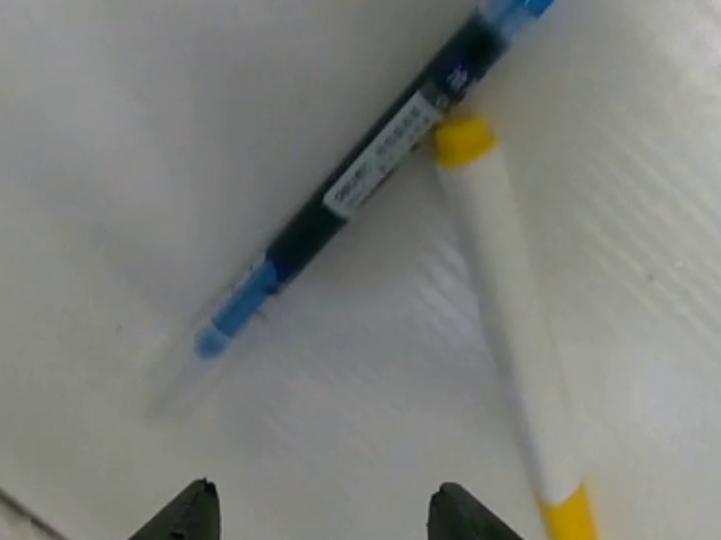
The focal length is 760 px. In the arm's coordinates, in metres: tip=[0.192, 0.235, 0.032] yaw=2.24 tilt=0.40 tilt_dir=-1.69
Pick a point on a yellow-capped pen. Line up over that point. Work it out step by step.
Yellow-capped pen: pixel (467, 155)
Spot straight below the gripper: (380, 371)
Error right in the picture ≈ 0.017 m
Error up in the picture ≈ 0.058 m
Picture right, in the arm's axes = (cos(yaw), sin(yaw)) = (cos(2.24), sin(2.24)) = (-0.620, 0.784)
Picture up, in the arm's axes = (-sin(yaw), cos(yaw)) = (-0.784, -0.620)
Move = error right · picture right + error up · picture up = 0.017 · (-0.620, 0.784) + 0.058 · (-0.784, -0.620) = (-0.056, -0.023) m
Target = tip + move = (0.192, 0.235) + (-0.056, -0.023) = (0.136, 0.212) m
Length of the move = √((-0.056)² + (-0.023)²) = 0.061 m
Lined up already (within 0.02 m)? 0.061 ≥ 0.02, so no
